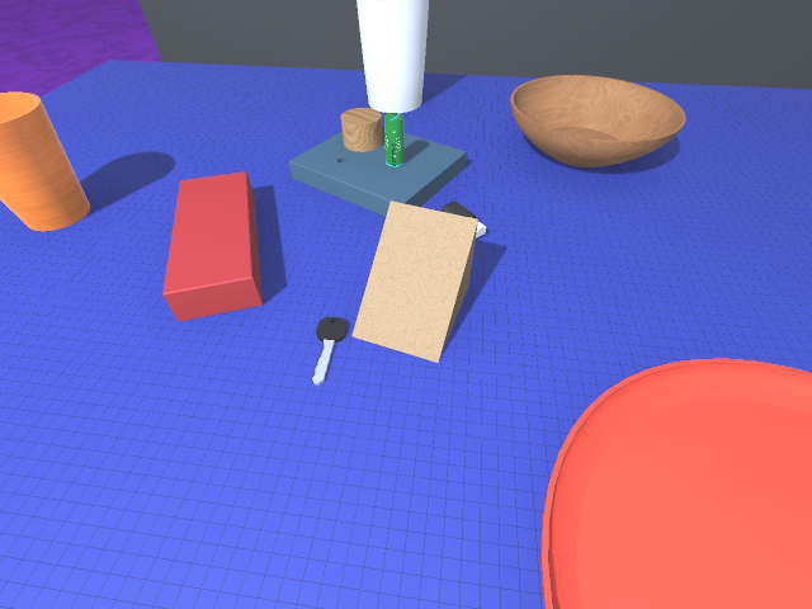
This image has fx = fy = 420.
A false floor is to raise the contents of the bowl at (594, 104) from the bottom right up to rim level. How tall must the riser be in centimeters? 4.1
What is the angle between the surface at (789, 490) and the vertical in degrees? 90
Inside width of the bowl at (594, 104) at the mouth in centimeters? 15.6
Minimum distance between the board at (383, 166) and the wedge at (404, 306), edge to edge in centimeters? 5.8
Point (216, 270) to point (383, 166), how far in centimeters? 18.6
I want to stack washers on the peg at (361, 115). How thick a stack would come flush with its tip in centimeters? 2.7
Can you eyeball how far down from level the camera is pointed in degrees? 47
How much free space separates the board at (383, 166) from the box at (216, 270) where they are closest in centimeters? 4.4
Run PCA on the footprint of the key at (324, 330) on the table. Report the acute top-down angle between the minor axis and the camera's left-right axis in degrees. 6
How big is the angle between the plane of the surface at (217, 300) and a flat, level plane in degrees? 90
